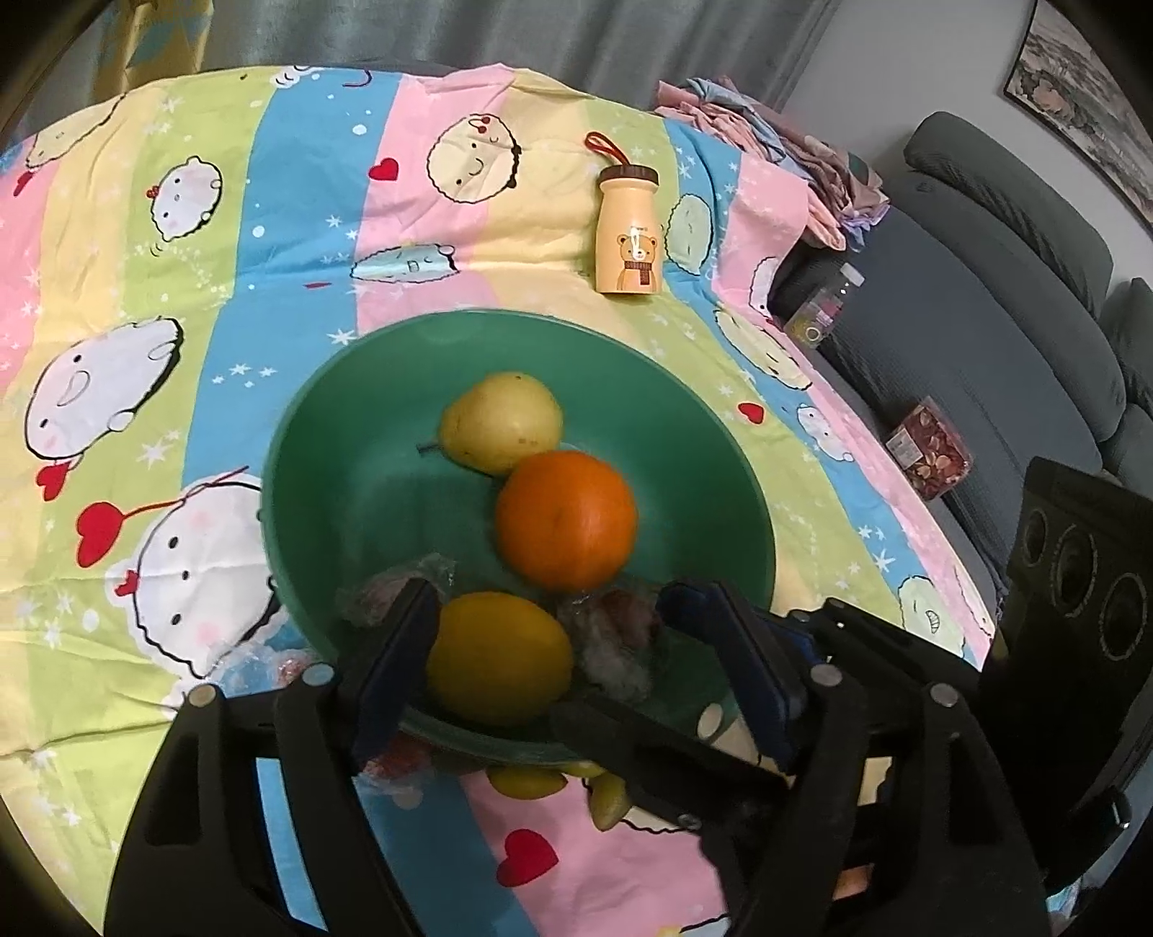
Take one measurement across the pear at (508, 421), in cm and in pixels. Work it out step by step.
Real size ≈ 6.2 cm
Endpoints: (452, 460), (550, 392)
Size in the image = √((550 − 452)² + (460 − 392)²) = 119 px
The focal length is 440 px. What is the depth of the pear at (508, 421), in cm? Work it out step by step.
Depth = focal length × real size / size in the image = 440 × 6.2 / 119 = 22.9 cm
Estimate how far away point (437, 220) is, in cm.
34.2
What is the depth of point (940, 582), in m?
0.358
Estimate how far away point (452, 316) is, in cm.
20.5
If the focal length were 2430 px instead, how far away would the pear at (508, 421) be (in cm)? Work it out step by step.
Depth = focal length × real size / size in the image = 2430 × 6.2 / 119 = 126.6 cm
